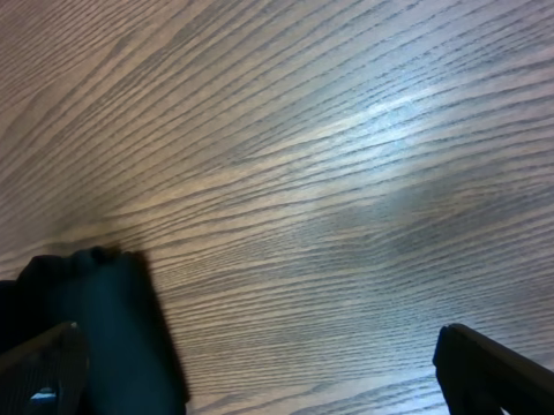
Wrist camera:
Question: Which one's nearer, pixel 17,219 or pixel 479,186?
Answer: pixel 479,186

Question: distance pixel 328,191 and pixel 551,205
[cm] Just the number.
Answer: 11.8

Question: depth of pixel 177,293
[cm] Just the number.
Answer: 28.7

Question: Along the viewing direction, how far away is pixel 231,142 in cm? Just the number.
Answer: 25.6

Question: Given pixel 82,159 and pixel 551,205, return the one closer to the camera.
Answer: pixel 551,205

